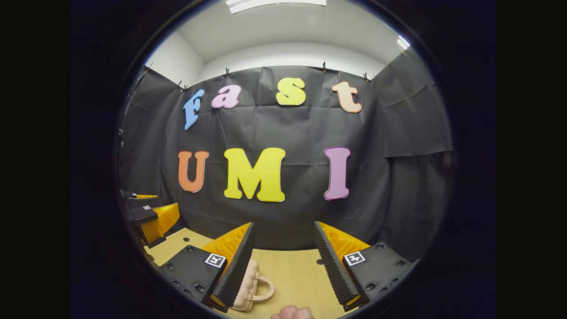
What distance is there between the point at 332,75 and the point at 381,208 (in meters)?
1.124

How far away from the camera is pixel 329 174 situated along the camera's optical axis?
778 millimetres

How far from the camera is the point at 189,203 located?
922mm

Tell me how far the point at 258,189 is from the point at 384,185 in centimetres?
79.0

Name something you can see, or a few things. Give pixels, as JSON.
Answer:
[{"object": "pink suitcase", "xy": [252, 283]}]

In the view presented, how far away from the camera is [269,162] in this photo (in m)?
0.805

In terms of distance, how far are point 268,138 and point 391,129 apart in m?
0.859

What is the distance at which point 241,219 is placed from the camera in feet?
2.754

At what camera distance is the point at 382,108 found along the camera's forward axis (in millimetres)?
812

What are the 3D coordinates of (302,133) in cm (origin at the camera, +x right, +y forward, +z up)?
(11.5, 79.1, 25.4)

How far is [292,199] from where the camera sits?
2.620 feet

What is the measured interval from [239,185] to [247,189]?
5.8 cm

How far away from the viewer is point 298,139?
2.598 ft

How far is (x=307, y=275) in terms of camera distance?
55.6 cm

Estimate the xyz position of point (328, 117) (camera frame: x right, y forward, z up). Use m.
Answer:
(0.276, 0.785, 0.376)
